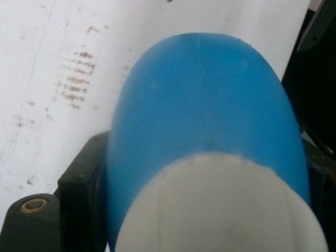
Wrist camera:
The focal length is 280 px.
1. Which is closer to where the photo was taken from, the spot at <199, 24> or the blue bottle seen at <203, 126>?
blue bottle seen at <203, 126>
2. Estimate the true distance between the blue bottle seen at <203, 126> and the spot at <258, 97>. Use inches.
0.7
3. In the actual world, the spot at <199, 24> is how far from the spot at <26, 27> in inches?
8.7
4. please estimate depth for the spot at <60, 27>
Use inches.
14.3
5. Not the pixel distance, the real one: how far is the spot at <60, 27> from the spot at <5, 200> in inches?
9.4
6. Estimate how far from the lens the spot at <26, 27> is. Use inches.
14.4
7. Depth estimate for the spot at <258, 97>, please. Use inches.
2.9
8. How far is the spot at <36, 97> from where the picture was taken in inches?
14.4
